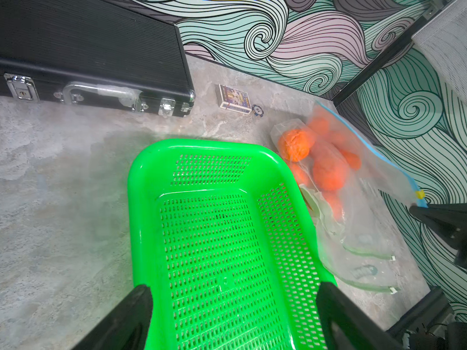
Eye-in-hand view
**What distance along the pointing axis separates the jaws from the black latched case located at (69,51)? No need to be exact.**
~11 in

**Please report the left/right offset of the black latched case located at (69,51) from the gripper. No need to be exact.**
left: 10 in

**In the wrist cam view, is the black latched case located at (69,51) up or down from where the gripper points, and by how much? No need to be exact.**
up: 4 in

